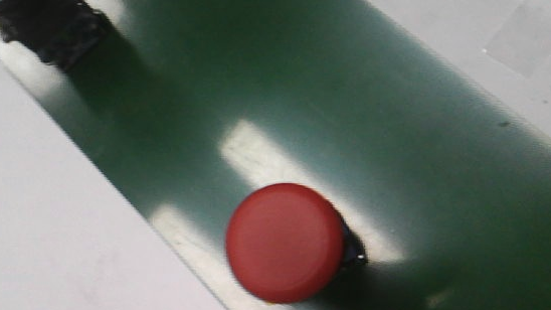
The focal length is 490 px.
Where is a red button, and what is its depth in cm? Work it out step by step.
Pixel: (285, 239)
Edge pixels: (285, 183), (285, 302)
Apparent size = 302 - 183 = 119 px
Actual size: about 3.1 cm
Distance from the camera = focal length * actual size / apparent size = 490 * 3.1 / 119 = 12.8 cm
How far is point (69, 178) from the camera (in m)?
0.347
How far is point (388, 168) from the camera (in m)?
0.223
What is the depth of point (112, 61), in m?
0.270
